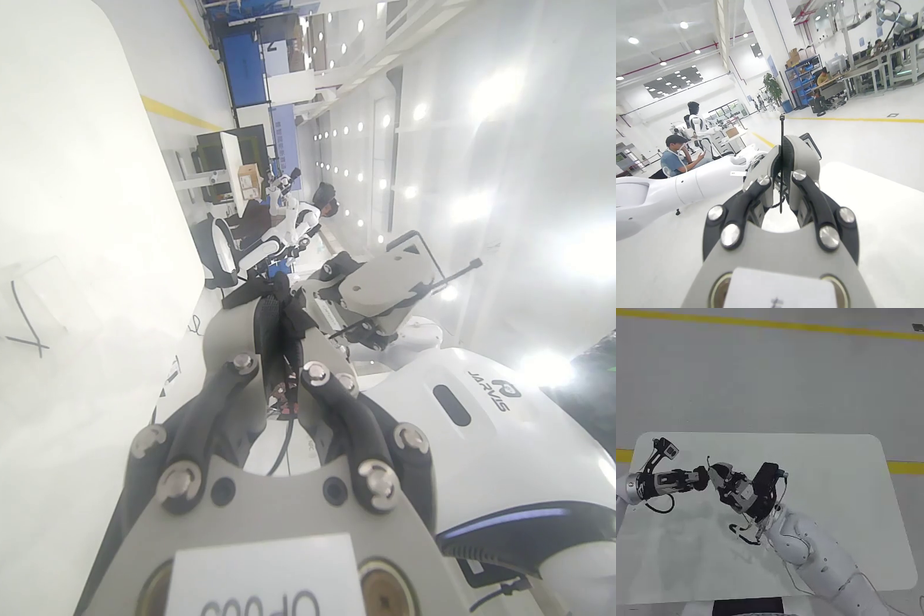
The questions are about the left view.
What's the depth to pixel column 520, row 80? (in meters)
3.382

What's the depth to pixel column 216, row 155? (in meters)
2.654

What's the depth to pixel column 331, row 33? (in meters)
5.175

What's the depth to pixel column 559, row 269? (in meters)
3.475

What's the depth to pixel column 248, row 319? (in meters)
0.109

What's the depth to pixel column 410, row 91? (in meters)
4.801

